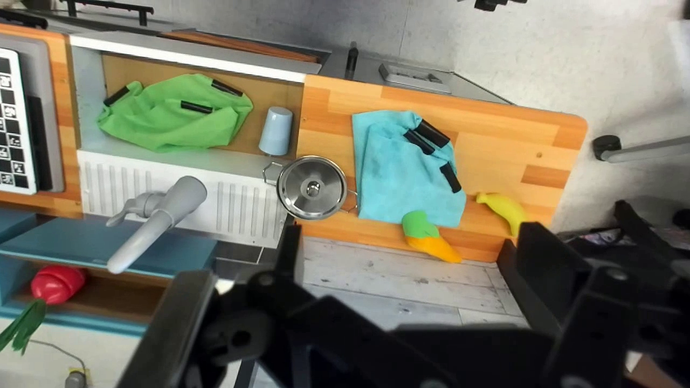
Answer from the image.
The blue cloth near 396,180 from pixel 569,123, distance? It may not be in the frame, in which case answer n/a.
around 9.5 inches
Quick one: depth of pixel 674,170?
around 43.7 inches
